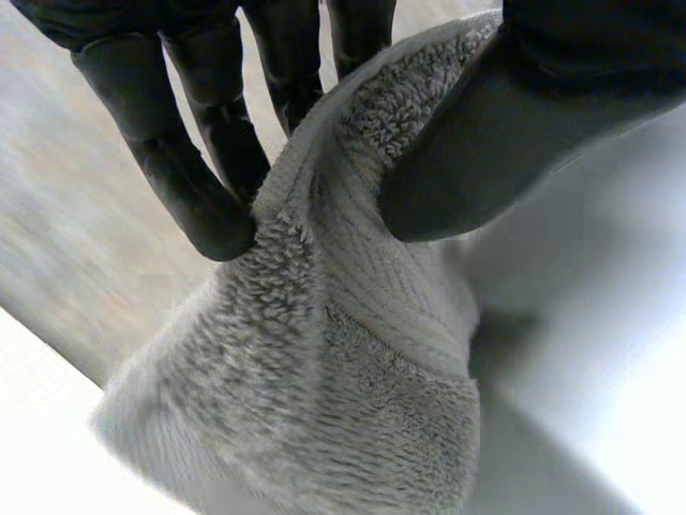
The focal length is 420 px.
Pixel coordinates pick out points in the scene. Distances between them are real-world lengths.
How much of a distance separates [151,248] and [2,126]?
236mm

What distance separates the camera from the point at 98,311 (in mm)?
598

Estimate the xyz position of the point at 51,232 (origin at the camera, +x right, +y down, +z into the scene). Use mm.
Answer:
(-400, -40, 572)

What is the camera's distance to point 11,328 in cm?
57.2

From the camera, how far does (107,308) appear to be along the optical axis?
0.600 metres

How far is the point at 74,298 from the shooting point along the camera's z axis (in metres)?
0.590

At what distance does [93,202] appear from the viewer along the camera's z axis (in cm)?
57.5

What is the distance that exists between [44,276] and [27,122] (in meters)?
0.205

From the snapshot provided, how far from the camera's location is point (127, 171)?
0.576 metres

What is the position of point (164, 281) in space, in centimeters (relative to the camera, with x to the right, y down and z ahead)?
(-26.1, 3.0, 61.0)

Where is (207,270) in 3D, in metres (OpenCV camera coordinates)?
(-0.201, 0.014, 0.620)

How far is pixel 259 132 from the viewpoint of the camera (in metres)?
0.604

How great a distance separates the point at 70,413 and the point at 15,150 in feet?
1.150

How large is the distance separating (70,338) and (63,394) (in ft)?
0.269

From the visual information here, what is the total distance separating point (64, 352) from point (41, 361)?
0.031 m

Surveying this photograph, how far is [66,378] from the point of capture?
0.576 meters

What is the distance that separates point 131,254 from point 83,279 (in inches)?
2.92

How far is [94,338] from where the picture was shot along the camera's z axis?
1.979ft
